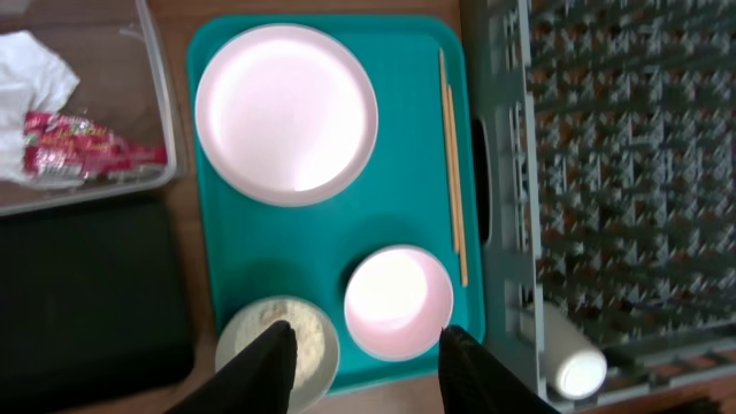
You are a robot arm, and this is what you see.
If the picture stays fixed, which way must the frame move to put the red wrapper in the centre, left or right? left
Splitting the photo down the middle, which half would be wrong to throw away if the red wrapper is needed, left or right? left
